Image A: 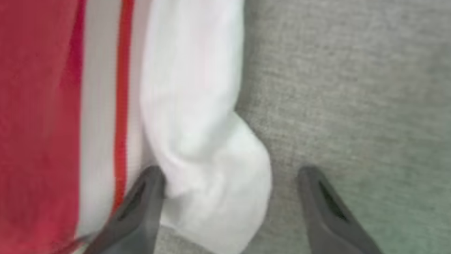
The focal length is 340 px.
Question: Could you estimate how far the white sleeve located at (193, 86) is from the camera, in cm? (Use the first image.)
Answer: 9.6 cm

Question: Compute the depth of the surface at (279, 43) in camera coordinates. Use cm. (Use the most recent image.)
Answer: 9.9 cm

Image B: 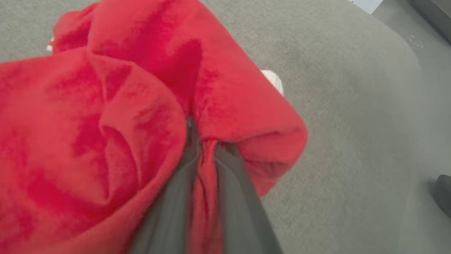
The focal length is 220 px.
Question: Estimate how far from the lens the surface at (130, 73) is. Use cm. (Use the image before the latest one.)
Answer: 10.0 cm

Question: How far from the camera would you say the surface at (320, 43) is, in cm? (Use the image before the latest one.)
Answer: 9.6 cm

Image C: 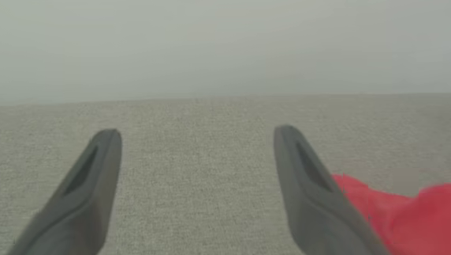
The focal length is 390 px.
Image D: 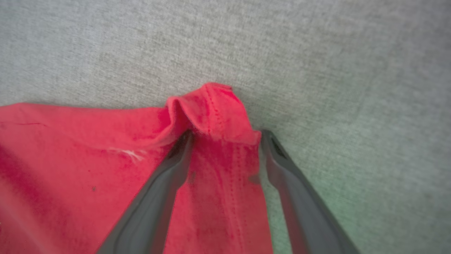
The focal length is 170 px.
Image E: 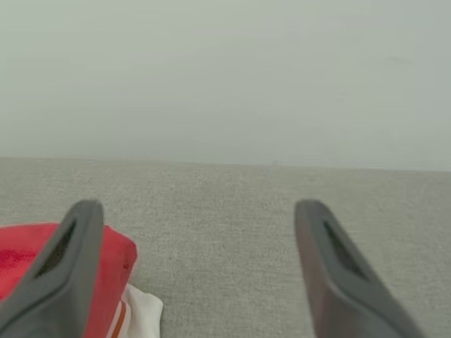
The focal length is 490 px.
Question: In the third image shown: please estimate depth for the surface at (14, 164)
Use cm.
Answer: 31.0 cm

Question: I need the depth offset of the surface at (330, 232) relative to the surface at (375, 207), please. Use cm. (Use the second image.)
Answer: -2.5 cm

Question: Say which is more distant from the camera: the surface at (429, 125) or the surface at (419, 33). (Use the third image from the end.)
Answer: the surface at (419, 33)

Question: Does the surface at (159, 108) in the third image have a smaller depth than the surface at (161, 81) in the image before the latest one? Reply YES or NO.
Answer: NO

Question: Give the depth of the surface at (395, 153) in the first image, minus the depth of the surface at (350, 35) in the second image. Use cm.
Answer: -21.4 cm

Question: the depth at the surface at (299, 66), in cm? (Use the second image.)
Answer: 23.1 cm

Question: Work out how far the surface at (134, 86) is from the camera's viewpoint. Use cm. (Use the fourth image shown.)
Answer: 11.7 cm

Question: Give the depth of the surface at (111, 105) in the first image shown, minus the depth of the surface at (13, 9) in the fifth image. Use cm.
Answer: -53.0 cm

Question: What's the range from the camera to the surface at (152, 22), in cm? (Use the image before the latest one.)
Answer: 10.7 cm

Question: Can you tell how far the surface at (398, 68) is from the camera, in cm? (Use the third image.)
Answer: 67.8 cm

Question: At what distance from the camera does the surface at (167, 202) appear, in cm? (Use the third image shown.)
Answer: 28.1 cm

